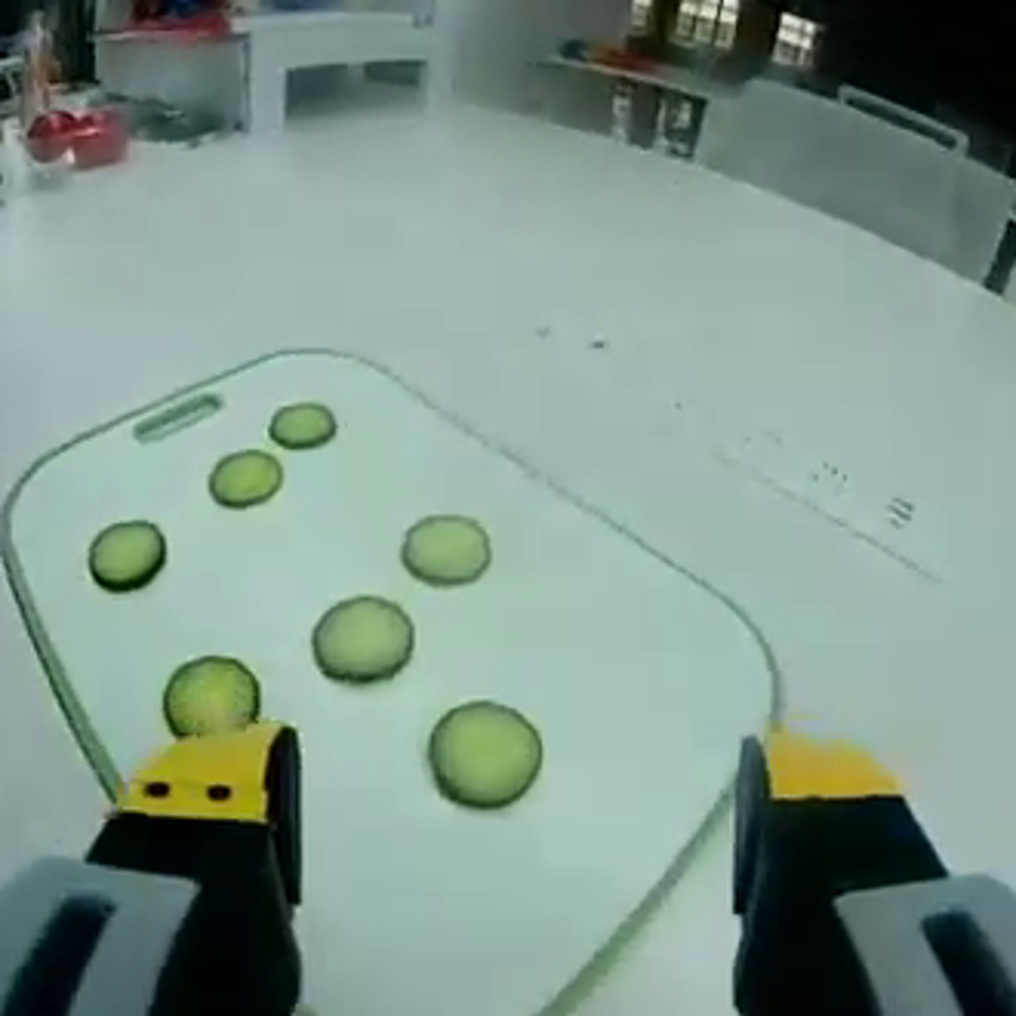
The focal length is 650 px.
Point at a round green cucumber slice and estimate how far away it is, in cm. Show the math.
Location: (447, 549)
Opposite edges: (401, 551), (487, 551)
Size in pixels = 487 - 401 = 86 px
Real size ≈ 3.1 cm
Distance from the camera = focal length * real size / size in pixels = 650 * 3.1 / 86 = 23.4 cm
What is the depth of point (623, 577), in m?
0.236
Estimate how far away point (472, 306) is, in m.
0.407
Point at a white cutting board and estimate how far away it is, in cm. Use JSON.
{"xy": [447, 919], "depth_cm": 13.1}
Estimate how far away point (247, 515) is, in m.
0.234
